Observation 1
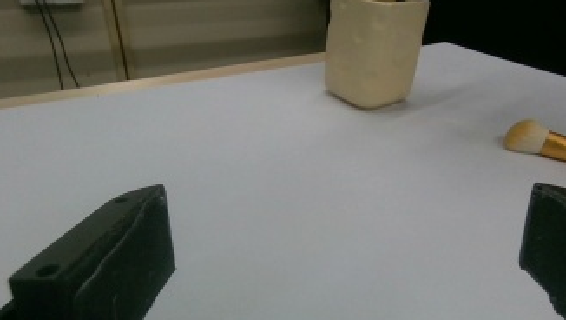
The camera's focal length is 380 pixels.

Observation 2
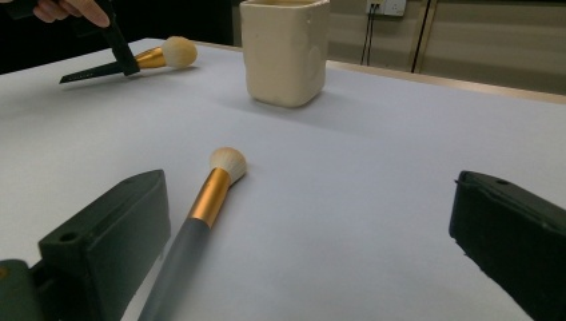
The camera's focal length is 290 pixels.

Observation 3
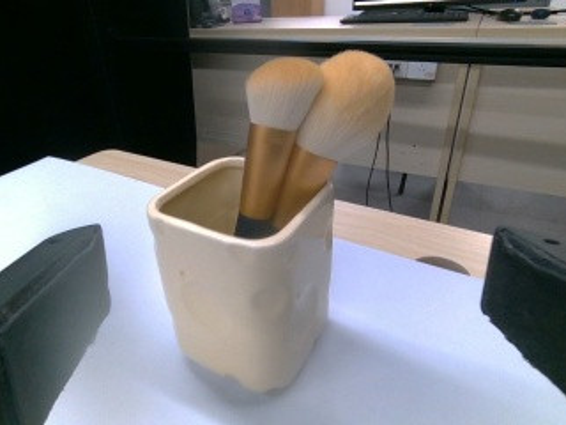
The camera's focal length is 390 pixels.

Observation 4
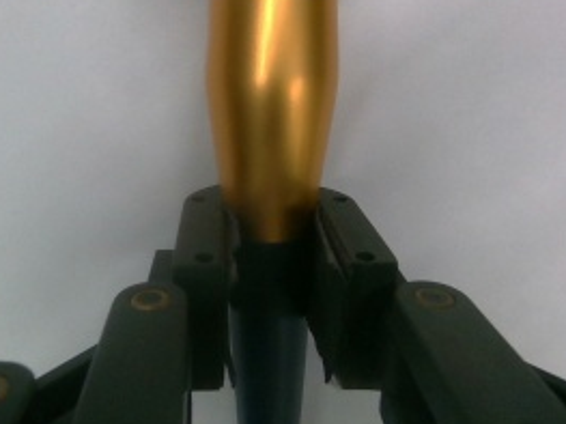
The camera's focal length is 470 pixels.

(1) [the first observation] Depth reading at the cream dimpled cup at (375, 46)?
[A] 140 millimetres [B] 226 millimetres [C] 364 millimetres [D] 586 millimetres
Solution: C
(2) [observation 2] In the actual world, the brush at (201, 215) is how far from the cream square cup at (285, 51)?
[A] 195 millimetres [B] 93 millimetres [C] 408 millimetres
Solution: A
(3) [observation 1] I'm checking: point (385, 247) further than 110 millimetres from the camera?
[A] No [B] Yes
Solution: B
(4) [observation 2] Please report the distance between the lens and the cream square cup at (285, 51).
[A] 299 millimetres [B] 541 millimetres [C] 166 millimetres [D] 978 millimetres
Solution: A
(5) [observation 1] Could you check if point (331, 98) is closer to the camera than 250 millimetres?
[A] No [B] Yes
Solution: A
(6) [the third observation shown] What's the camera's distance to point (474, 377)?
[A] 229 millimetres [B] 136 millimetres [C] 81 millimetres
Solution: A
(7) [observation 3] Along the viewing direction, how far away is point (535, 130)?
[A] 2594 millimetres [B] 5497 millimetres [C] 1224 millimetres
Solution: C
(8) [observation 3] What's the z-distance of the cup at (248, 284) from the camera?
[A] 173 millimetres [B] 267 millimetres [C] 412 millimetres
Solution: A
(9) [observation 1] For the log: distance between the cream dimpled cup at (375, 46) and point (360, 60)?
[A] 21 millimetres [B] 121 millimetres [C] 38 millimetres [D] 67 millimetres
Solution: A
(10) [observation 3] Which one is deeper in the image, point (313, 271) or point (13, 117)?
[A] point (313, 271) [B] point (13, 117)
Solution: B
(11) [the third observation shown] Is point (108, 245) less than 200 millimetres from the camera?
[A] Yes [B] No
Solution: B
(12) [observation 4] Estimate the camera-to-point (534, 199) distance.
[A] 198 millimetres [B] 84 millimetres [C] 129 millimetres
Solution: C
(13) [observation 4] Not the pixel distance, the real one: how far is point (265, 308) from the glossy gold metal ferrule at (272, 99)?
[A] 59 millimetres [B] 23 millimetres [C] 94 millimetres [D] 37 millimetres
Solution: D
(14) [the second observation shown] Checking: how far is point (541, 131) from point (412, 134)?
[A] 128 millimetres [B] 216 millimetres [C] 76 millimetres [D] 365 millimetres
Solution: A
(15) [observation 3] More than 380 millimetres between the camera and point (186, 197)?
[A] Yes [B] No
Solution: B
